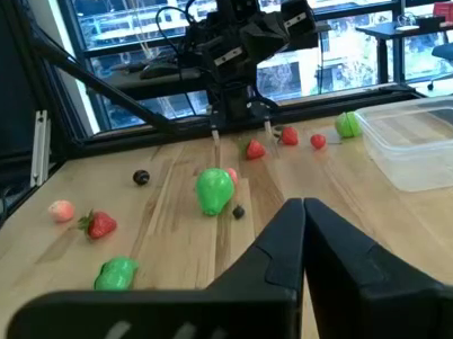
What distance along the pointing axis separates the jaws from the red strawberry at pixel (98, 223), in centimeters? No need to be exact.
29cm
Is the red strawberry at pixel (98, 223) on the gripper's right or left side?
left
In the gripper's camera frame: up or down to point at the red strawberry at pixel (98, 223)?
down
